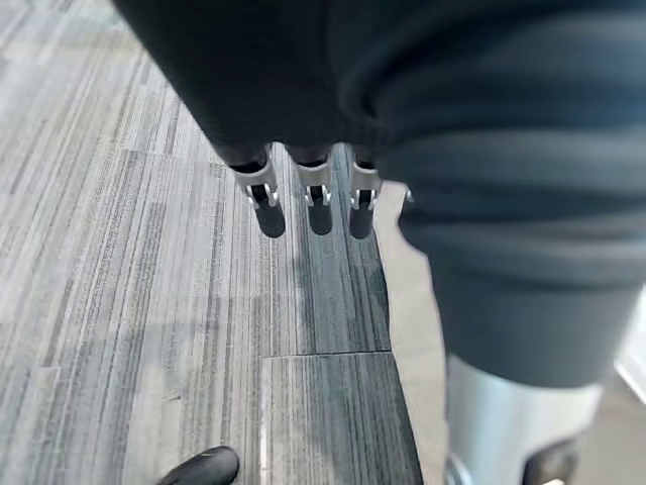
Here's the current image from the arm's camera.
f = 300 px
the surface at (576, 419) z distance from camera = 6.6 centimetres
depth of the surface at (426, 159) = 6.1 centimetres
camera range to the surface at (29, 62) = 72.5 centimetres
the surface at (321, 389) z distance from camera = 57.2 centimetres
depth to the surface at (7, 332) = 47.2 centimetres
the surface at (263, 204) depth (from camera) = 15.5 centimetres
